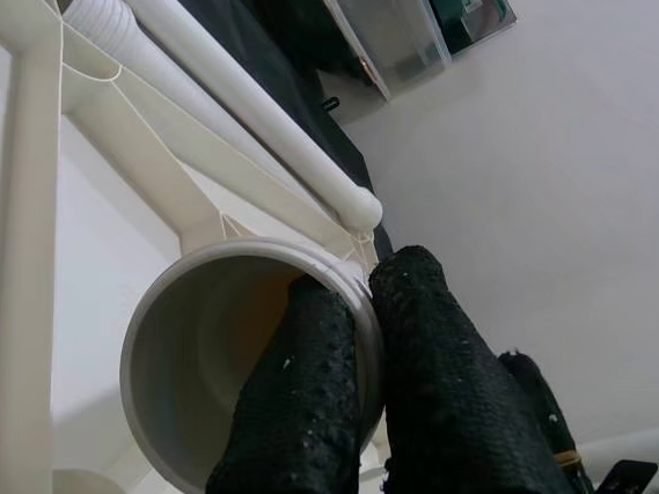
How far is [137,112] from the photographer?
27.2 centimetres

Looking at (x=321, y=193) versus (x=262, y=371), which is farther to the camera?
(x=321, y=193)

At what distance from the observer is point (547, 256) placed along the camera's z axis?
0.812 meters

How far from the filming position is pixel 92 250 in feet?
0.734

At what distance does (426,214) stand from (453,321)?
0.827 m

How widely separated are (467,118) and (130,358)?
907mm

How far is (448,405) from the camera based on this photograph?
5.9cm

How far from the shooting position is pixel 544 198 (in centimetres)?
83.1

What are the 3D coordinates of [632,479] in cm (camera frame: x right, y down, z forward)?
(17.1, 13.1, 26.7)

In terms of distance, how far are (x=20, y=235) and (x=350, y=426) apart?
0.535 feet

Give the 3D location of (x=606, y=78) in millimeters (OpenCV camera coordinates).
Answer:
(497, -304, 843)

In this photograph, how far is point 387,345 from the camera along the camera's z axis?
3.00 inches

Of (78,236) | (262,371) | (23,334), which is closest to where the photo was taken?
(262,371)

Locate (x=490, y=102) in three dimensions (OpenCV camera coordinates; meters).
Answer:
(0.307, -0.276, 0.898)

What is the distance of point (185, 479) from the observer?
0.289 feet

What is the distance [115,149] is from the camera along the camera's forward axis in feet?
0.866

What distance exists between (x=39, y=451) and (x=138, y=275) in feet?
0.395

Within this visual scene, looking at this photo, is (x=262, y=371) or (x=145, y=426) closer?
(x=262, y=371)

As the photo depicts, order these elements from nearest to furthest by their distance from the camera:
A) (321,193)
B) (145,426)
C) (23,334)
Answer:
(145,426), (23,334), (321,193)

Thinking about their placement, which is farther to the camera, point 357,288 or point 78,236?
point 78,236

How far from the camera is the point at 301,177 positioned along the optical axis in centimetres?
50.5

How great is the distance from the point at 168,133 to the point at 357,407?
0.287 metres

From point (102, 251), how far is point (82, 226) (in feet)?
0.049
